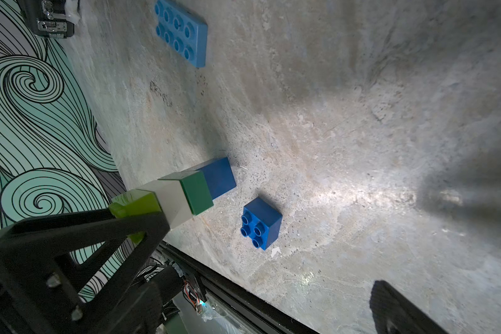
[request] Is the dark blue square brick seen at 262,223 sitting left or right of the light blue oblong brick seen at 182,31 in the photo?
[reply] right
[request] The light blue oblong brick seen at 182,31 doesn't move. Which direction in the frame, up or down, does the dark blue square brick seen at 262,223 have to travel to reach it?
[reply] up
